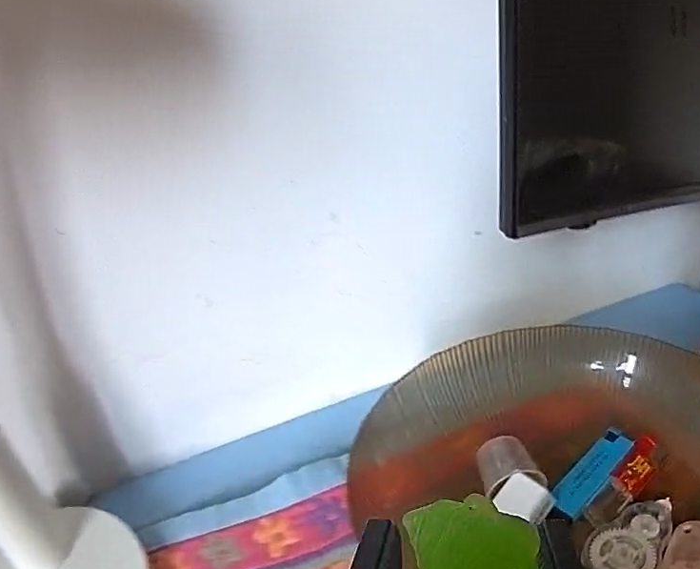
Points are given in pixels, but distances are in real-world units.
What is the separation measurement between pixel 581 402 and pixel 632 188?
0.515 ft

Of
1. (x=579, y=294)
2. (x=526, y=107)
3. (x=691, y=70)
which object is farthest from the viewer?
(x=579, y=294)

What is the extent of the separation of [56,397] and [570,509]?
355mm

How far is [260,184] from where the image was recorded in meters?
0.382

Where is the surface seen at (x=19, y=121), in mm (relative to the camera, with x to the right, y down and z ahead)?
(-202, -105, 306)

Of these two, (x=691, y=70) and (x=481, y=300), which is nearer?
(x=691, y=70)

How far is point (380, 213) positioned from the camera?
1.388ft

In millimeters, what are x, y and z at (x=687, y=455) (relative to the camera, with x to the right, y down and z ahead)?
(225, 110, 334)

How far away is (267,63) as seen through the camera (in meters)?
0.351

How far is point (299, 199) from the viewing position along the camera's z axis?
397 mm

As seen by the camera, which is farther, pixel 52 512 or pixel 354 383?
pixel 354 383

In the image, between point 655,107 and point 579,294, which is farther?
point 579,294

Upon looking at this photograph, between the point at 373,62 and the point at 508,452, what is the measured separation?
0.877ft

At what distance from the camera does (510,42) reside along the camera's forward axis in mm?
300

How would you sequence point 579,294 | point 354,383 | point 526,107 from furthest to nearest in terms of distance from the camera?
point 579,294
point 354,383
point 526,107

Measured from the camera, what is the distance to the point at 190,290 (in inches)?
15.41

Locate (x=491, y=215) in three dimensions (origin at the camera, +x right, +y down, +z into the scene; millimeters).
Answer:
(111, -56, 458)

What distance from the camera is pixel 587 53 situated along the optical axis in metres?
0.313

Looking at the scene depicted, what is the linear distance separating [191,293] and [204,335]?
0.034m

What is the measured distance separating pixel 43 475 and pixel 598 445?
0.408 m

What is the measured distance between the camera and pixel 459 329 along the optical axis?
494 millimetres

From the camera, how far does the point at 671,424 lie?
1.144ft

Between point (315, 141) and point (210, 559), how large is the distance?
0.905 ft
